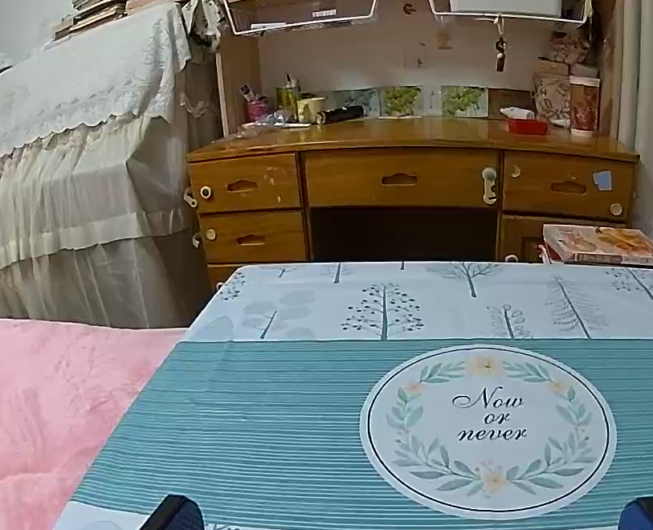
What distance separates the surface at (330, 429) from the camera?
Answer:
Approx. 37cm.
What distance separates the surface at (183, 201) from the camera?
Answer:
Approx. 145cm.
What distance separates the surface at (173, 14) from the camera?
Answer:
Approx. 134cm.
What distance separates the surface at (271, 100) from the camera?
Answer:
Approx. 170cm.
